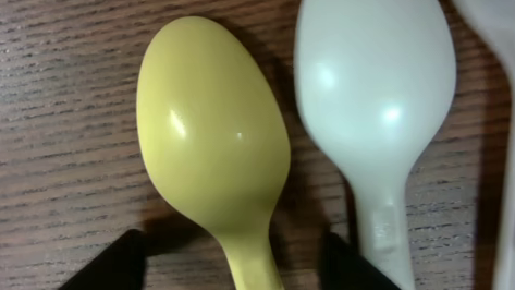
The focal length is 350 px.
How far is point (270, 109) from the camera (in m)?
0.08
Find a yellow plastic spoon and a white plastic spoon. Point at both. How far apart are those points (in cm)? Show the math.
Yellow plastic spoon: pixel (210, 125), depth ≈ 7.4 cm
White plastic spoon: pixel (376, 67), depth ≈ 6.8 cm
Offset across the image ≈ 3.4 cm
Depth offset = 7.4 - 6.8 = 0.6 cm
Straight-line distance = √(offset across the image² + depth offset²) = √(3.4² + 0.6²) = 3.5 cm
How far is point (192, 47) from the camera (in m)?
0.07
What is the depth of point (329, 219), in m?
0.10
